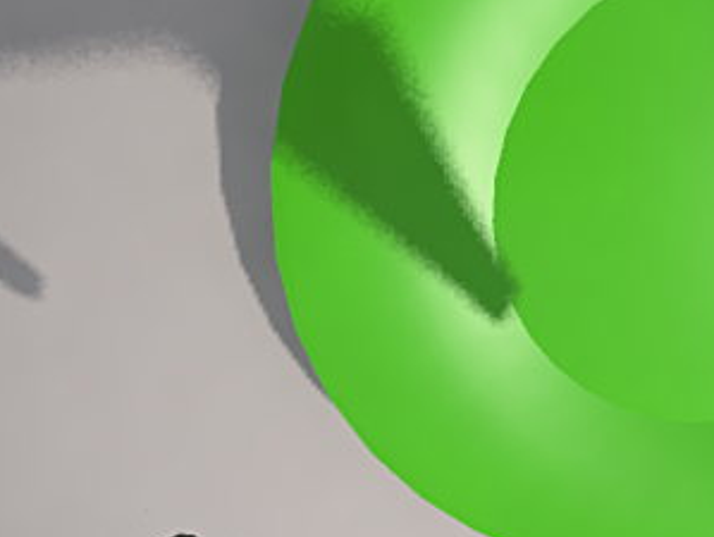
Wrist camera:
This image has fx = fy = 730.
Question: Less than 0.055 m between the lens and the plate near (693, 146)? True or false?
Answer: False

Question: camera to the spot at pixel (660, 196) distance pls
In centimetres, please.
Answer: 14.0 cm

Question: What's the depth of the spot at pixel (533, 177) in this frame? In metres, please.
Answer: 0.142 m

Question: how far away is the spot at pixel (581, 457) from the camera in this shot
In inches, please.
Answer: 6.5 in

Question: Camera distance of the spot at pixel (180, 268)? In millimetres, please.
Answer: 168 mm

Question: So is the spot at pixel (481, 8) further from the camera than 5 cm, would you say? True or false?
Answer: True

